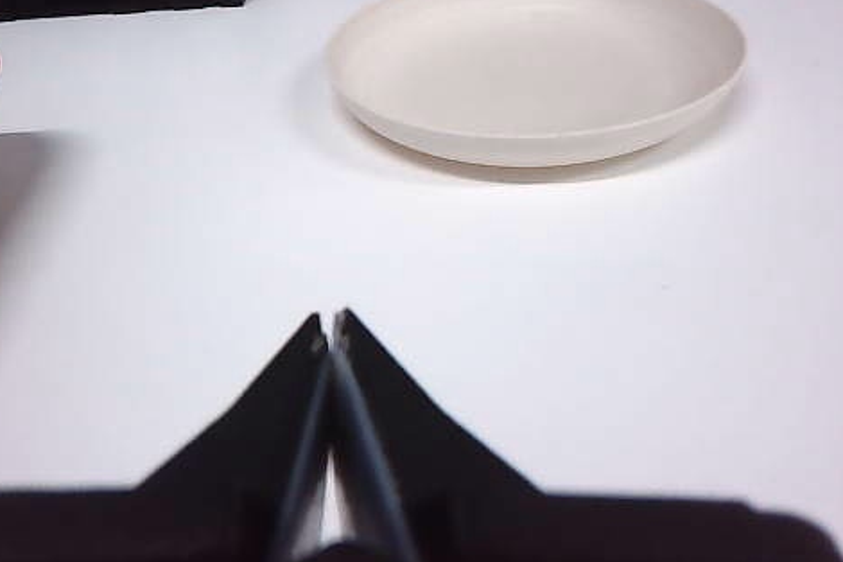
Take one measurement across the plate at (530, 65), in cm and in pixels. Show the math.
True span ≈ 19.3 cm
Opposite edges: (329, 68), (741, 68)
Apparent span = 741 − 329 = 412 px
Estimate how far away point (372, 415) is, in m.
0.094
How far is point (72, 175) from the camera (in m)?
0.399
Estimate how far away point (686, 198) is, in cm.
33.7
